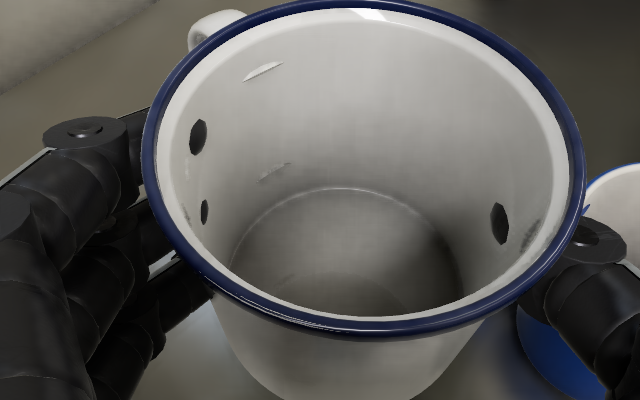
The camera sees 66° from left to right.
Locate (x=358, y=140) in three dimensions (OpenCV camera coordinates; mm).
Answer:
(13, -20, 164)

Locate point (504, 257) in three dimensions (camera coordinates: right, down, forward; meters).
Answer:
(0.045, 0.014, 0.122)

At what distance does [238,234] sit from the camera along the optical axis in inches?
6.70

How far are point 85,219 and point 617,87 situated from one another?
0.376 metres

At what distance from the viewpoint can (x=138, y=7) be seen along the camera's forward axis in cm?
45.4

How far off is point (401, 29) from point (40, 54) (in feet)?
1.289

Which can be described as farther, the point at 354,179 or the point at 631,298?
the point at 354,179

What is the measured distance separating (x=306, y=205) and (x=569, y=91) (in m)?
0.264

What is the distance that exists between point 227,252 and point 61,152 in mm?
79

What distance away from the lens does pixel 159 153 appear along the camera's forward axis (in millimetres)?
99

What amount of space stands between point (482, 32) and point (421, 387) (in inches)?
3.66

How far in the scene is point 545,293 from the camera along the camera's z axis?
110mm

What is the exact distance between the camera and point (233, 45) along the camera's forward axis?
0.119 m

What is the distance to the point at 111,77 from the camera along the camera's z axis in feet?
1.335

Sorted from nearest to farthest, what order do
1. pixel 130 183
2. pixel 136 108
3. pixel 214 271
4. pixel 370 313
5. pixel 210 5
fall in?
pixel 214 271 < pixel 130 183 < pixel 370 313 < pixel 136 108 < pixel 210 5

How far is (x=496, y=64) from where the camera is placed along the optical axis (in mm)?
117

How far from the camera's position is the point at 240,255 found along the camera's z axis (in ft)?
0.557

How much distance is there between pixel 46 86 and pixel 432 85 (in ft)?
1.243

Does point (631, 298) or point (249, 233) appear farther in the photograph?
point (249, 233)

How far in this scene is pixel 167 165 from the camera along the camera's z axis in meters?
0.099

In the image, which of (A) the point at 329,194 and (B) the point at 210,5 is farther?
(B) the point at 210,5

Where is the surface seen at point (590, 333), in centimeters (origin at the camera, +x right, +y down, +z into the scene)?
(5.2, 2.6, 9.5)

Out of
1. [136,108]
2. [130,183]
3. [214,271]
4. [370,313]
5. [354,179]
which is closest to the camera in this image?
[214,271]
